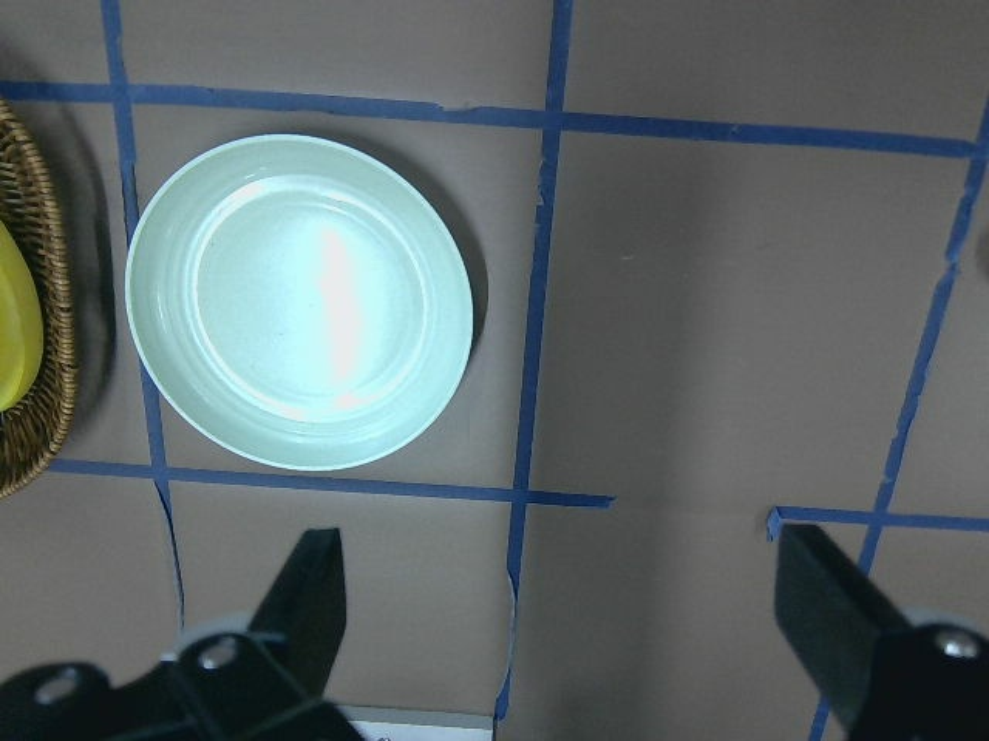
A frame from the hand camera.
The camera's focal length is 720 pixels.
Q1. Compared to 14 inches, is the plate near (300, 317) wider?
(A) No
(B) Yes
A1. (A) No

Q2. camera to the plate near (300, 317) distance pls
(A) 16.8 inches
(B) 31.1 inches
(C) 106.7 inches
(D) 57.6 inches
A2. (A) 16.8 inches

